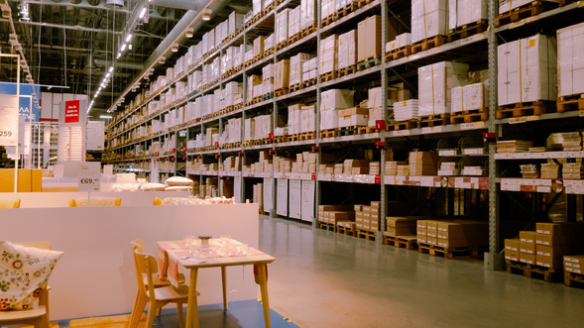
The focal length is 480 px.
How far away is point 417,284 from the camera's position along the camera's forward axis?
21.0ft

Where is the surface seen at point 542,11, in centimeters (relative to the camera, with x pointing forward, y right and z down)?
(684, 357, -217)

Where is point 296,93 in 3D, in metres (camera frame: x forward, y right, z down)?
(13.11, 0.14, -1.91)

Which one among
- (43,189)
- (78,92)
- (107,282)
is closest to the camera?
(107,282)

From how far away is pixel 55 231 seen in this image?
4.94 meters

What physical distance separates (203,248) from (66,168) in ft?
9.01

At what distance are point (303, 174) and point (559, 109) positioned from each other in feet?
23.8

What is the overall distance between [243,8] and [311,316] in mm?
15234

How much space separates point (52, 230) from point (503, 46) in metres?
6.52

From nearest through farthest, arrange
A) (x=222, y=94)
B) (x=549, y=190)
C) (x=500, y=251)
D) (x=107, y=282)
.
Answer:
(x=107, y=282)
(x=549, y=190)
(x=500, y=251)
(x=222, y=94)

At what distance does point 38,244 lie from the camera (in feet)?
14.1

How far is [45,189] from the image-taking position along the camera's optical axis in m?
10.4

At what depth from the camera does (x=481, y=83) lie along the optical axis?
300 inches

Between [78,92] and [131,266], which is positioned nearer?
[131,266]

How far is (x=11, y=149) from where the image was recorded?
60.7ft

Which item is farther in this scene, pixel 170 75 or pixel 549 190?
pixel 170 75

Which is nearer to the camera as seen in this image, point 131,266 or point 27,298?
point 27,298

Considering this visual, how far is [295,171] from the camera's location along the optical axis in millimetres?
13273

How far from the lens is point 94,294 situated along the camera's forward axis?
5041 mm

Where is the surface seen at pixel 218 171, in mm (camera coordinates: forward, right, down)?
(19013, -2875, 310)

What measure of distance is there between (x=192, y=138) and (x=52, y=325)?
70.4 ft

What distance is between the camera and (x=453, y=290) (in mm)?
6096

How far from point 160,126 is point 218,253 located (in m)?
23.2
